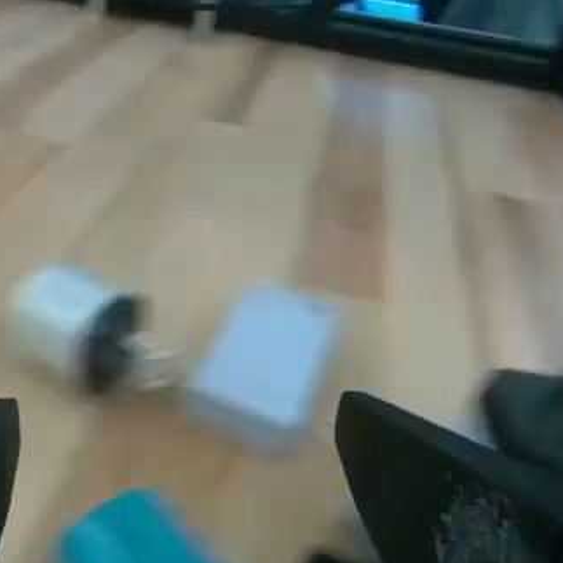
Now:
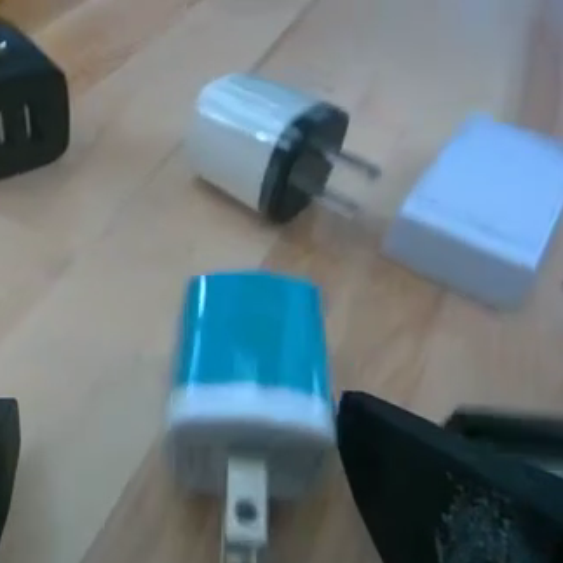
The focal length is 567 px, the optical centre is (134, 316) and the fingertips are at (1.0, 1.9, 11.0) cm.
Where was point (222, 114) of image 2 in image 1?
[35, 309]
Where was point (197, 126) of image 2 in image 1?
[15, 320]
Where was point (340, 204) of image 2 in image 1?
[149, 374]
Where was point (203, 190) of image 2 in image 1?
[26, 370]
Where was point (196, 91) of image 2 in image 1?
[19, 275]
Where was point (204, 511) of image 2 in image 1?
out of view
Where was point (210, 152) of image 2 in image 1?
[27, 341]
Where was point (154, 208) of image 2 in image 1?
out of view
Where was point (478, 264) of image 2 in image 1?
[256, 424]
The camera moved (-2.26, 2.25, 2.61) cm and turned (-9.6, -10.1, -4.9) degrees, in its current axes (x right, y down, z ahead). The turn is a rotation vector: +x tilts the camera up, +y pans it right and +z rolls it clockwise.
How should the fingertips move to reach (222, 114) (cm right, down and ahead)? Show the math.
Match in image 1: (35, 309)
Lens distortion: small
Corrected for the turn = (35, 309) rotated by (9.6, 10.1, 4.9) degrees = (140, 209)
Disparity in y = 209 - 114 = 95 px
Pixels from centre = 209 - 316 = -107 px
Depth = (focal length * move down - pixels from centre * move ahead) / disparity = (567 * 2.25 - (-107) * 2.61) / 95 = (1275.75 - (-279.27)) / 95 = 1555.02 / 95 = 16.4 cm
Right of the camera = (x - centre x) * depth / focal length = (222 - 134) * 16.4 / 567 = 2.5 cm
Down from the camera = (y - centre y) * depth / focal length = (114 - 316) * 16.4 / 567 = -5.8 cm
From the fingertips = (right, down, depth) - fingertips = (2.5, -5.8, 16.4) - (1.0, 1.9, 11.0) = (1.5, -7.7, 5.4) cm
Between the fingers? no
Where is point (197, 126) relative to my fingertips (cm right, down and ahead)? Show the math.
Match in image 1: (15, 320)
Lens distortion: small
Corrected for the turn = (15, 320) rotated by (9.6, 10.1, 4.9) degrees = (120, 219)
Disparity in y = 219 - 126 = 93 px
Pixels from centre = 219 - 316 = -97 px
Depth = (focal length * move down - pixels from centre * move ahead) / disparity = (567 * 2.25 - (-97) * 2.61) / 93 = (1275.75 - (-253.17)) / 93 = 1528.92 / 93 = 16.4 cm
Right of the camera = (x - centre x) * depth / focal length = (197 - 134) * 16.4 / 567 = 1.8 cm
Down from the camera = (y - centre y) * depth / focal length = (126 - 316) * 16.4 / 567 = -5.5 cm
From the fingertips = (right, down, depth) - fingertips = (1.8, -5.5, 16.4) - (1.0, 1.9, 11.0) = (0.8, -7.4, 5.4) cm
Between the fingers? no
